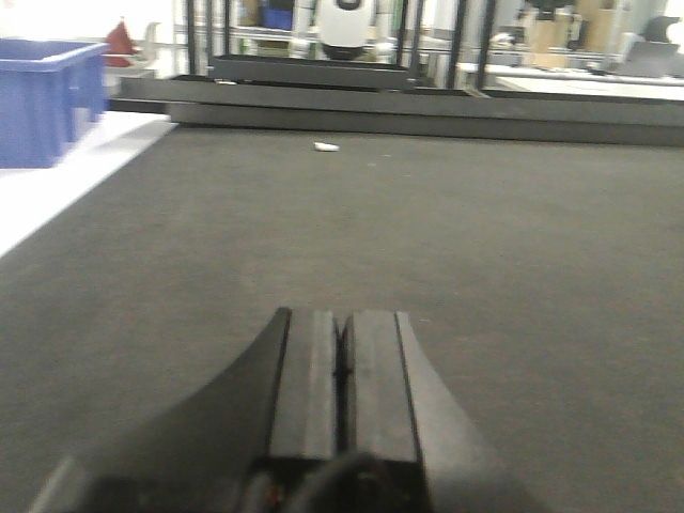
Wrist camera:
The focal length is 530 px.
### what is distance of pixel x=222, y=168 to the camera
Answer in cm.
About 78.1 cm.

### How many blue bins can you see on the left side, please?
Just one.

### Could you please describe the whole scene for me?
A gripper with two grey fingers held close together points out over a wide, dark grey surface that is mostly bare, apart from a small white item near its far edge. A blue plastic bin sits to the left on a white surface. Beyond a dark frame in the background is a bright, blurry room with what looks like white robotic equipment.

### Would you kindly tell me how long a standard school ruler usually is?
A standard school ruler is usually about 30 centimetres, or 12 inches, long.

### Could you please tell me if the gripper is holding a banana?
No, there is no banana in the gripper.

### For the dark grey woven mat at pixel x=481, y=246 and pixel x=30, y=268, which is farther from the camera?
The dark grey woven mat at pixel x=481, y=246.

